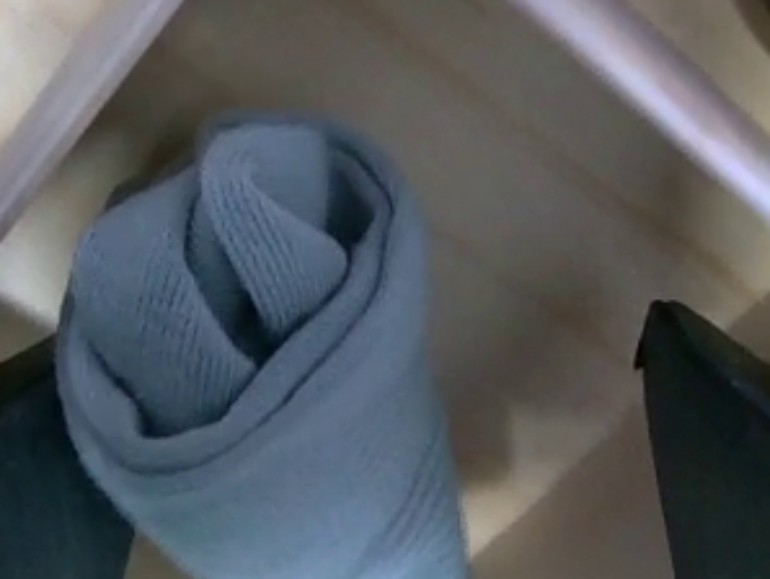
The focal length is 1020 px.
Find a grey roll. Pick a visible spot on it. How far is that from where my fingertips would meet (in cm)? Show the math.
Where the fingertips would meet: pixel (405, 318), depth ~ 14.9 cm
Grey roll: pixel (246, 378), depth ~ 10.0 cm
Forward = object depth - fingertip depth = 10.0 - 14.9 = -4.9 cm
Right of the fingertips ~ -1.4 cm
Down from the fingertips ~ 0.0 cm
Straight-line distance = sqrt(forward**2 + right**2 + down**2) = sqrt((-4.9)**2 + (-1.4)**2 + 0.0**2) = 5.1 cm
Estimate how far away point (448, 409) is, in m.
0.17
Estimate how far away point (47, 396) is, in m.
0.10
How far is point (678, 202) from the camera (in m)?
0.15
